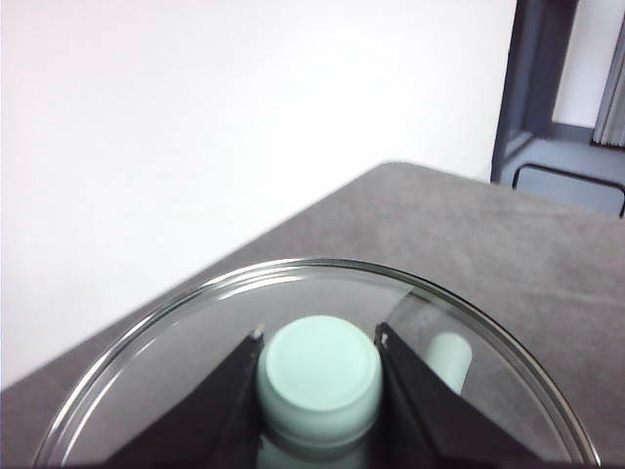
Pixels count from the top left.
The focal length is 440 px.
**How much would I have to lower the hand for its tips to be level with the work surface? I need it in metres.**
I'd estimate 0.284 m.

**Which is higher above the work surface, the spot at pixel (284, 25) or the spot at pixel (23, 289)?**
It's the spot at pixel (284, 25).

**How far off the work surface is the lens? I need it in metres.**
The camera is at 0.376 m.

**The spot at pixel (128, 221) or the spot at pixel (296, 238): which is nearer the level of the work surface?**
The spot at pixel (296, 238) is lower.

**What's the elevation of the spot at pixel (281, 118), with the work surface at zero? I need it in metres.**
Its height is 0.168 m.

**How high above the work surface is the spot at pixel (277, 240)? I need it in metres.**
It's 0.000 m up.

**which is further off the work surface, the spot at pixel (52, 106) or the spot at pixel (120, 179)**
The spot at pixel (52, 106) is higher.

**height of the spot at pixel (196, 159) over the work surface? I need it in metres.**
Its height is 0.157 m.

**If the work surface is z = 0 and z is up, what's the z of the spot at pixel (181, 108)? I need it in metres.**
Its height is 0.224 m.

